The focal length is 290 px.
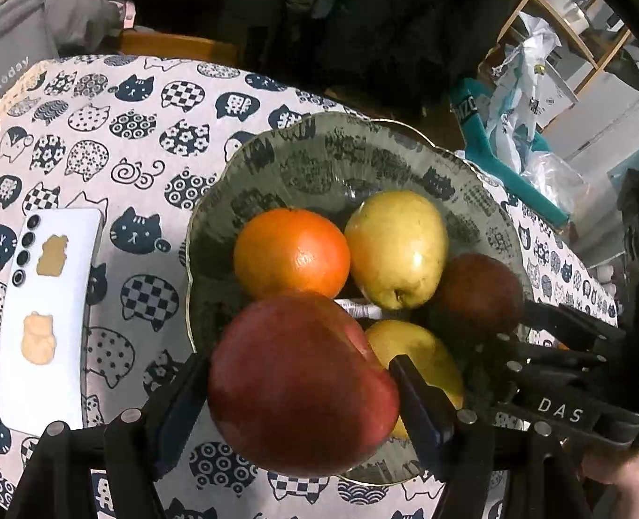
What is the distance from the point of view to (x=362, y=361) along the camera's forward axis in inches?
3.46

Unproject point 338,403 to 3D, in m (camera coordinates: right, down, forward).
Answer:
(0.006, 0.043, 0.079)

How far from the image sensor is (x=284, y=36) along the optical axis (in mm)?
416

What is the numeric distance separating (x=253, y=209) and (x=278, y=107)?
10.2 cm

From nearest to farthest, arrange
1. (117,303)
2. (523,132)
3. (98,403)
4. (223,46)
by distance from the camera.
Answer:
(98,403) < (117,303) < (523,132) < (223,46)

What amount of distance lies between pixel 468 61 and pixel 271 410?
599 mm

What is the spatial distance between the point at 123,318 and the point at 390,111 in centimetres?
72.9

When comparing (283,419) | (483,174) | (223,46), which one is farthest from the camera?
(223,46)

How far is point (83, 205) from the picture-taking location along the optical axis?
0.526ft

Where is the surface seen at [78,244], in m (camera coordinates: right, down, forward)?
(-0.162, -0.014, 0.146)

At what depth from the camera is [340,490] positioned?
14.7 centimetres

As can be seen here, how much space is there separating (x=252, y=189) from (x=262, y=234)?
0.079 metres

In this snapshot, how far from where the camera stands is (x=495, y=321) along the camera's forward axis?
142mm

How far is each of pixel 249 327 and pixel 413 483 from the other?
188 mm

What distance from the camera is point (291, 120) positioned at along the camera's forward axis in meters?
0.227

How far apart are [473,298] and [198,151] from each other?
0.717 feet

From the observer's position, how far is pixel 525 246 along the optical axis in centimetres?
29.9

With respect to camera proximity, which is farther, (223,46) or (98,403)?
(223,46)

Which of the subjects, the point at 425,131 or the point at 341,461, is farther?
the point at 425,131

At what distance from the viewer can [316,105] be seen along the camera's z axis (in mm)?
242

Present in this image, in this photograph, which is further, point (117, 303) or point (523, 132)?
point (523, 132)

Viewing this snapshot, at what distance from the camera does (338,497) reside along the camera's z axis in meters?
0.143

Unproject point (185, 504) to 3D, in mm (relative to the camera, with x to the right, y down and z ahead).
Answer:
(-76, 144, 110)
